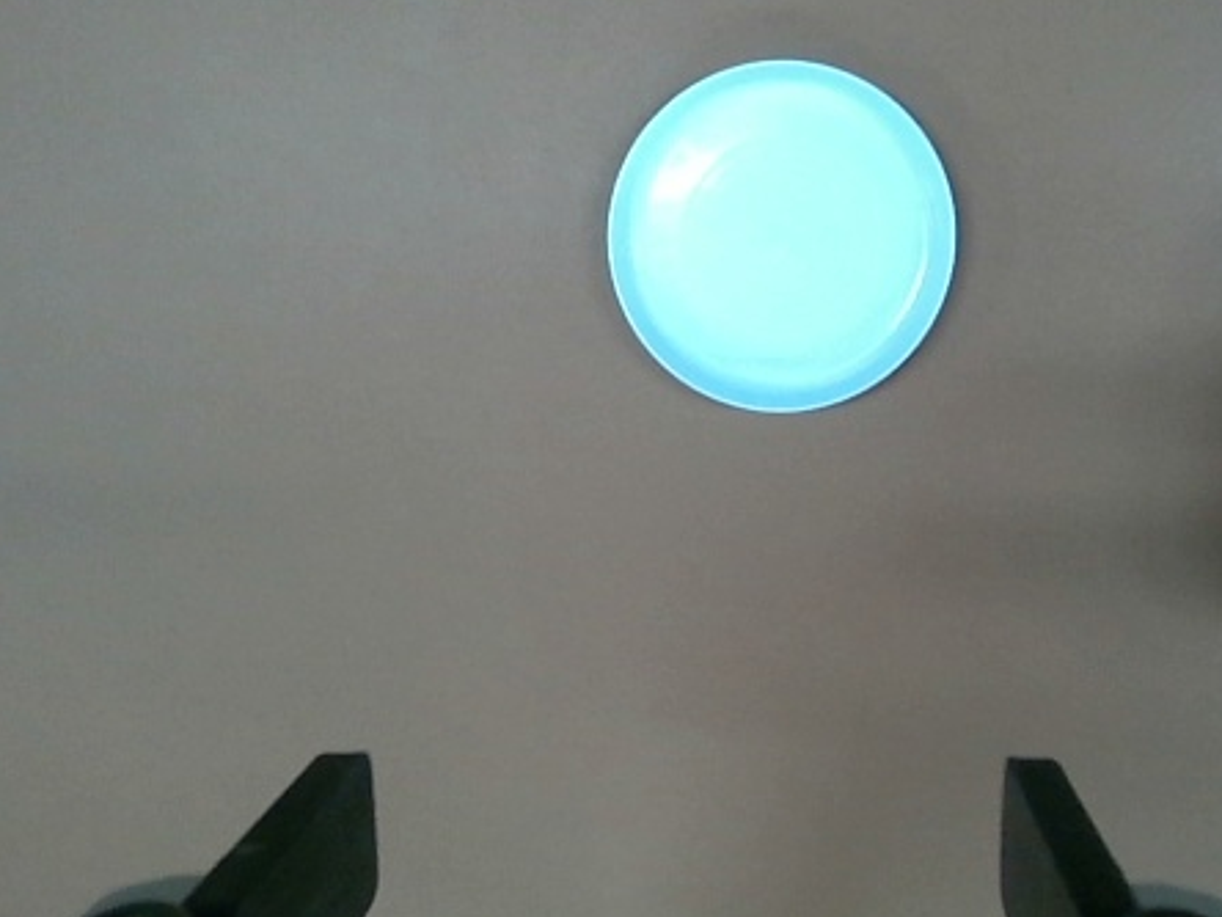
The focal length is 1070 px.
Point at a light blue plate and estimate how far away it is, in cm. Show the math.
Pixel: (780, 202)
Edges: (781, 61), (781, 411)
Size in pixels = 411 - 61 = 350 px
Physical size: about 18.6 cm
Distance from the camera = focal length * physical size / size in pixels = 1070 * 18.6 / 350 = 56.9 cm
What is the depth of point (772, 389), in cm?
59.0
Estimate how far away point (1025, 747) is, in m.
0.623
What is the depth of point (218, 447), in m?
0.623
